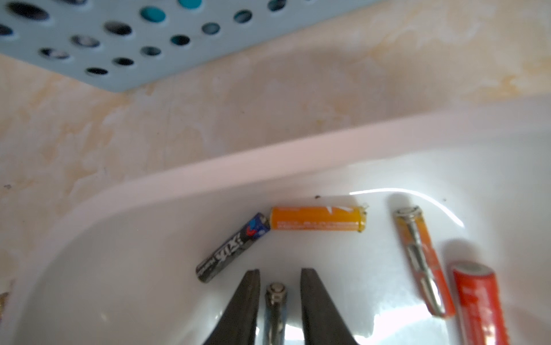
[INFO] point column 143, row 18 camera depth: 6.9 centimeters
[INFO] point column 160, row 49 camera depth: 8.8 centimeters
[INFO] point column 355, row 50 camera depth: 9.6 centimeters
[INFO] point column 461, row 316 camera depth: 8.6 centimeters
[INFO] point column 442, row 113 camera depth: 9.1 centimeters
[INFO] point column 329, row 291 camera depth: 9.7 centimeters
